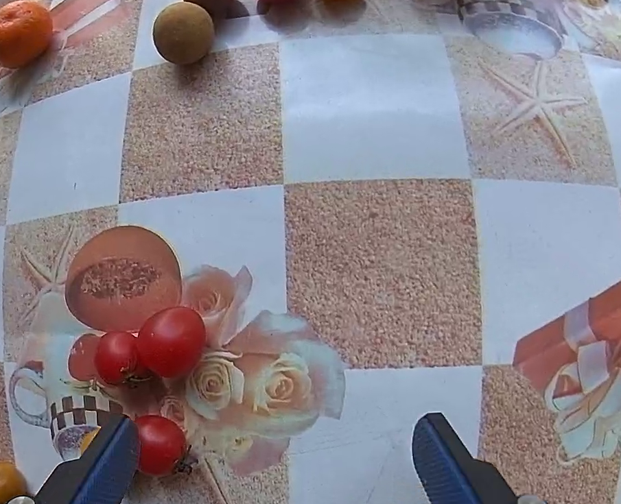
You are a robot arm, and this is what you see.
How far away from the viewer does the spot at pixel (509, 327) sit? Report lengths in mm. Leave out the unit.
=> 130
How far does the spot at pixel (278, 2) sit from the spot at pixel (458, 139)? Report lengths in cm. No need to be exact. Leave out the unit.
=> 9
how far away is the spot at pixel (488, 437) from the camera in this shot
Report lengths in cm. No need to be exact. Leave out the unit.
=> 12
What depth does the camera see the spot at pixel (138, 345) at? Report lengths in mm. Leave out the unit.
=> 126
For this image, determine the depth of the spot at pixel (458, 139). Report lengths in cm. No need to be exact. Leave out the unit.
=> 14
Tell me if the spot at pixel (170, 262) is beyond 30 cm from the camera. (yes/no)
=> No
